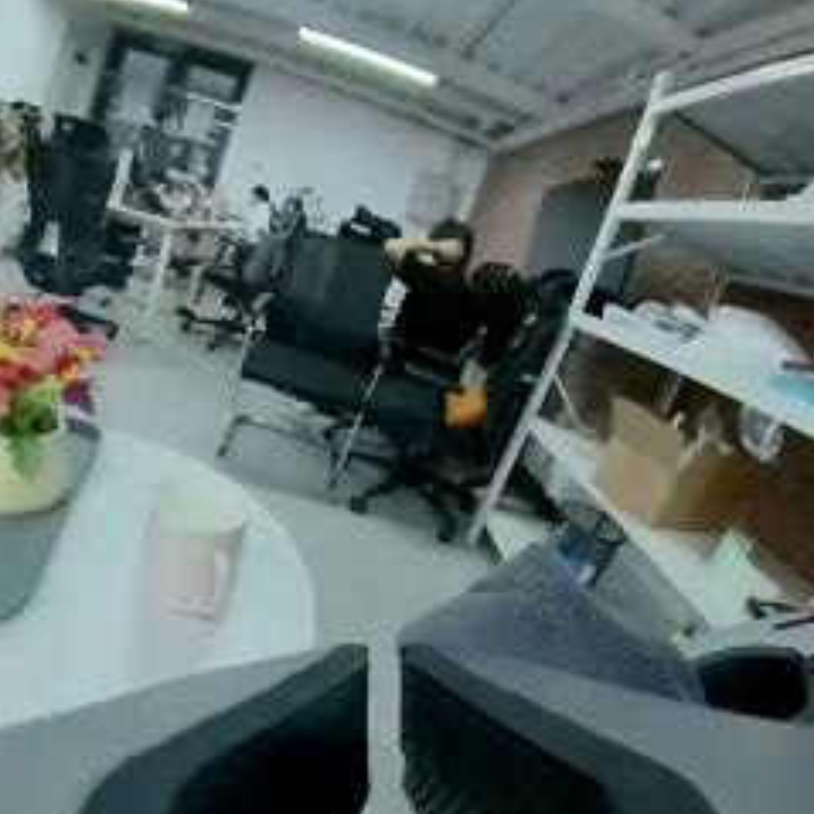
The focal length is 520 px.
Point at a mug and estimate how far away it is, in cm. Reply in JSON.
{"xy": [192, 539], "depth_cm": 35.6}
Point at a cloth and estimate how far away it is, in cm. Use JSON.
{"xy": [526, 611], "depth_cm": 13.4}
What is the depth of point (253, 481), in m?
1.891
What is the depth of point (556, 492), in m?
2.565
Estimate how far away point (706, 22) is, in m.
2.120
